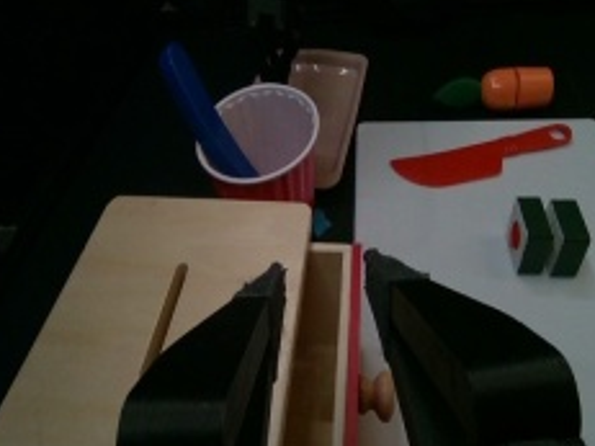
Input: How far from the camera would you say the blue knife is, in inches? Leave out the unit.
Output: 11.6
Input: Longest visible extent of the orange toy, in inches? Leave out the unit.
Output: 2.9
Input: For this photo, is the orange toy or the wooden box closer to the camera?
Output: wooden box
